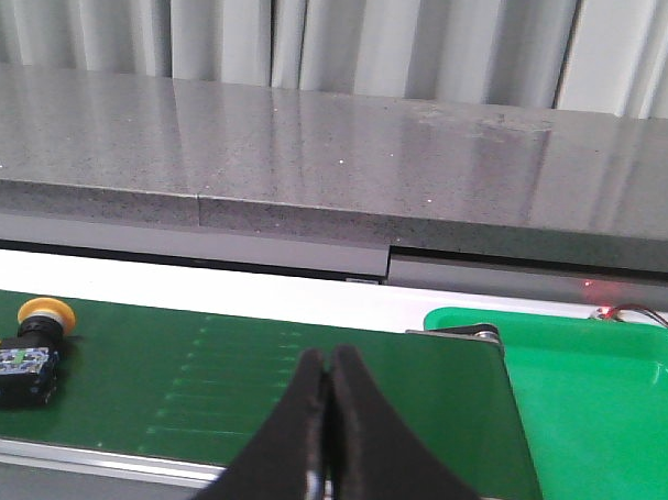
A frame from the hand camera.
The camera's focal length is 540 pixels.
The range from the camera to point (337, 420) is 8.7 centimeters.
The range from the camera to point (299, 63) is 112.6 centimeters.
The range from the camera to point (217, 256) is 64.9 centimeters.
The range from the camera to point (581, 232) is 58.8 centimeters.
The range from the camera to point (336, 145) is 81.6 centimeters.
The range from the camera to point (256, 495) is 6.5 centimeters.
